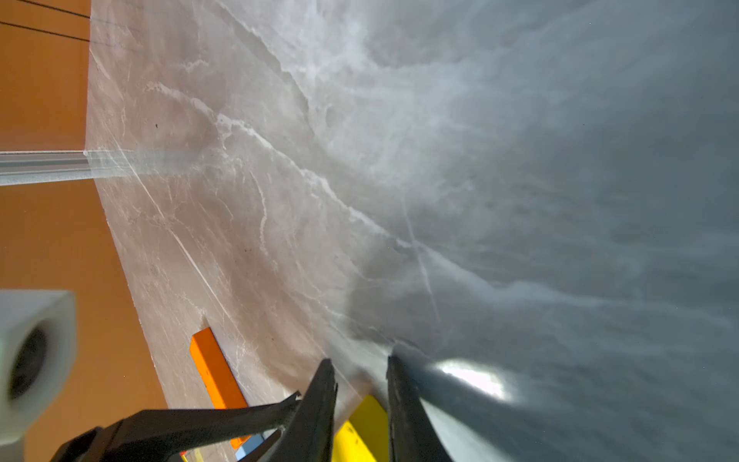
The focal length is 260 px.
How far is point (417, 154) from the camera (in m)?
0.07
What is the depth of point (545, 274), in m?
0.06
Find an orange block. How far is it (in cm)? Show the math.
Pixel: (206, 353)
Edges: (202, 379), (228, 366)
Apparent size = √((228 − 202)² + (379 − 366)²) = 29 px
Physical size ≈ 2.4 cm
Depth = focal length × physical size / apparent size = 260 × 2.4 / 29 = 21.5 cm
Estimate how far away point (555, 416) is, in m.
0.07
